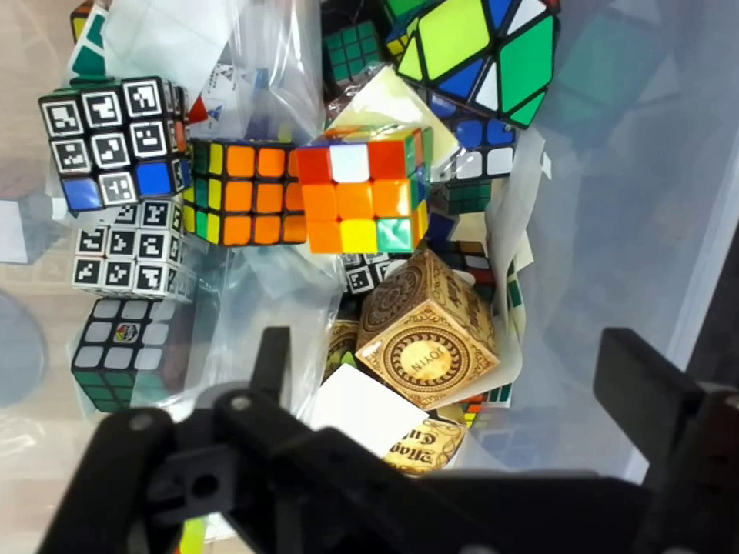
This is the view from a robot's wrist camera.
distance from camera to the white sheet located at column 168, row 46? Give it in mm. Around 294 mm
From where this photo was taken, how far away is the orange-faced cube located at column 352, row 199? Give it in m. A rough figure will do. Around 0.28 m
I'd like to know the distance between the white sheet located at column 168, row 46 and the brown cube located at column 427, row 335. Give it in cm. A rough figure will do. Around 21 cm
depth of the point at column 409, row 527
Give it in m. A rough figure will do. Around 0.07 m
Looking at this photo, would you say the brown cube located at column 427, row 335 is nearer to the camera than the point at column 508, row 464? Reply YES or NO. YES
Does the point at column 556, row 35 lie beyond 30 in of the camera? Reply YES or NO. NO
